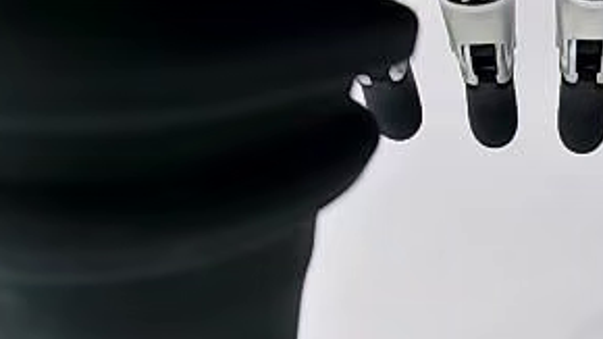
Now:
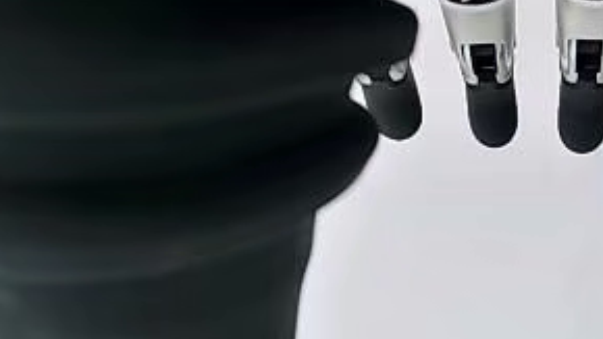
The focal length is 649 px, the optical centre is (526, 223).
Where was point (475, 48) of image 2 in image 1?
on the gripper
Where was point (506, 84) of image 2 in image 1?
on the gripper
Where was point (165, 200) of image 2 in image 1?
on the gripper
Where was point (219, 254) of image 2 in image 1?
on the gripper
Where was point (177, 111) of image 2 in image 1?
on the gripper
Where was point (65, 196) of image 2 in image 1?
on the gripper
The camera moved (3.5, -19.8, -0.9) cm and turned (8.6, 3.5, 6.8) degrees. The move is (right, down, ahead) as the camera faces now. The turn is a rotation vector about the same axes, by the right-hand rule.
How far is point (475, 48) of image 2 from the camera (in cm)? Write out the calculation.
In image 1: it moves with the camera, so can't triangulate
Estimated depth ≈ 15.4 cm
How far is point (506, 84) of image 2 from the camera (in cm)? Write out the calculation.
In image 1: it moves with the camera, so can't triangulate
Estimated depth ≈ 17.0 cm
